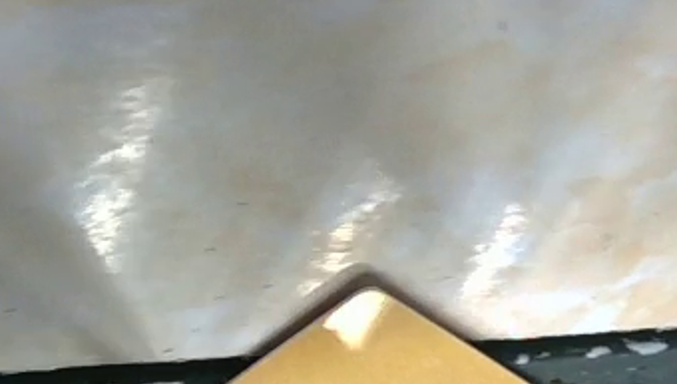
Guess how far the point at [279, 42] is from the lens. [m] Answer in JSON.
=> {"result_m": 0.101}
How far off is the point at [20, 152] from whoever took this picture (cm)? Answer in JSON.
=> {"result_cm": 9.9}
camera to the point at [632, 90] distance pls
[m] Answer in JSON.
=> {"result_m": 0.130}
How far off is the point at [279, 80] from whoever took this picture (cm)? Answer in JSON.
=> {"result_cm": 10.5}
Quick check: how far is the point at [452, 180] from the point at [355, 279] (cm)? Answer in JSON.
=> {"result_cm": 2.4}
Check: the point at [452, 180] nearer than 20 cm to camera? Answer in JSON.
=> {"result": true}
